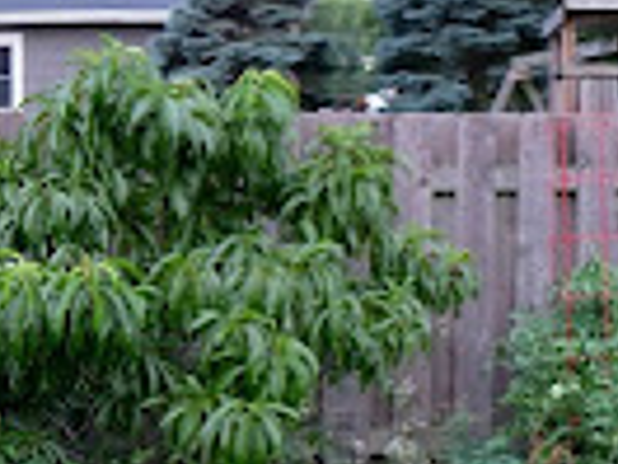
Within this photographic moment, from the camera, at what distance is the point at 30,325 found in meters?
4.23

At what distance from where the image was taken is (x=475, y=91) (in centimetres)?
2052

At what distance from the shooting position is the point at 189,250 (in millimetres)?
4649

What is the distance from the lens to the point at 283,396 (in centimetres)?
433

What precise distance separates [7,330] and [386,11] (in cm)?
1627

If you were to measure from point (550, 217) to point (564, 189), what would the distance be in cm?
9

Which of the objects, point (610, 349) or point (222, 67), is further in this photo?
point (222, 67)

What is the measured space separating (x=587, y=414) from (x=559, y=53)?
12.5 metres

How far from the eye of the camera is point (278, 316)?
14.6 feet

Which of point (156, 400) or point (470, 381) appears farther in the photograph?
point (470, 381)

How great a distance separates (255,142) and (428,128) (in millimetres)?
1656

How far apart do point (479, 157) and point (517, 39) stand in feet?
45.7

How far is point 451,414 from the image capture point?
6.24 metres

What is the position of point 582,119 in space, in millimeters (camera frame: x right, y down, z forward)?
(810, -332, 6330)

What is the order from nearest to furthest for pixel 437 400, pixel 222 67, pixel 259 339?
pixel 259 339 → pixel 437 400 → pixel 222 67

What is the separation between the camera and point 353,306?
4511mm

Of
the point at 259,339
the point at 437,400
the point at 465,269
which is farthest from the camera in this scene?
the point at 437,400

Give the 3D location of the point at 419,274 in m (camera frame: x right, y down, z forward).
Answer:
(0.25, 0.10, 4.89)

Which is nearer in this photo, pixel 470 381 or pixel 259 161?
pixel 259 161

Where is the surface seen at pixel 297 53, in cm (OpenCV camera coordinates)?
(-10, -161, 1935)

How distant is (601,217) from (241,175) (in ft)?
6.23

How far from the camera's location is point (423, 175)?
242 inches

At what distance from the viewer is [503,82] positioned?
19484mm
